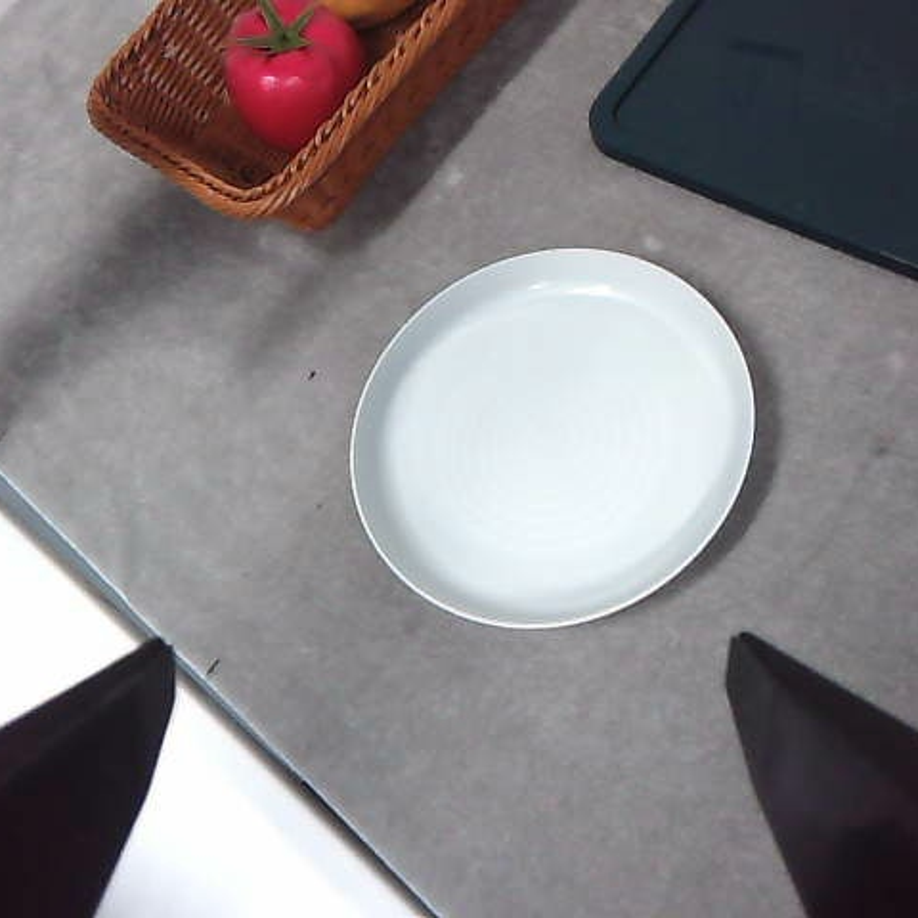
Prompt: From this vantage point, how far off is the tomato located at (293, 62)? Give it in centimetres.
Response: Estimated at 46.2cm.

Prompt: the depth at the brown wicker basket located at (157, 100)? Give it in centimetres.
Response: Around 54.0cm.

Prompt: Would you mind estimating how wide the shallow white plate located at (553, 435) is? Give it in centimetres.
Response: I'd put it at 18.4cm.

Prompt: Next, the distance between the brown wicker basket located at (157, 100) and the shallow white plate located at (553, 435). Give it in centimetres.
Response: Roughly 34.3cm.

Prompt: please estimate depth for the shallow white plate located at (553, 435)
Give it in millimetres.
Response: Approximately 399mm.

